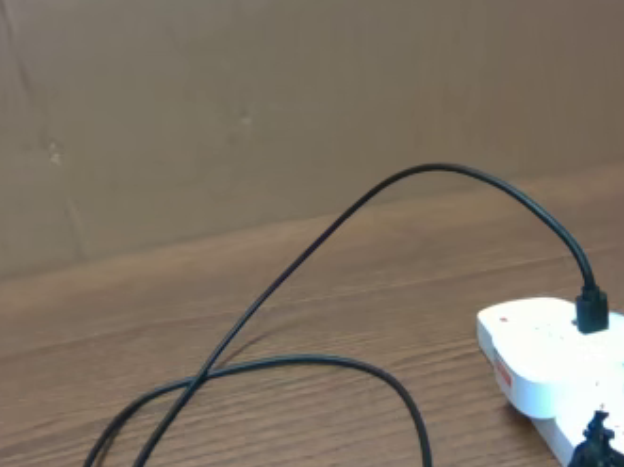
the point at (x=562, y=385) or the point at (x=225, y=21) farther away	point at (x=225, y=21)
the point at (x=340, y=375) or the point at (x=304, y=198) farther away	point at (x=304, y=198)
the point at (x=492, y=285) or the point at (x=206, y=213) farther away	point at (x=206, y=213)
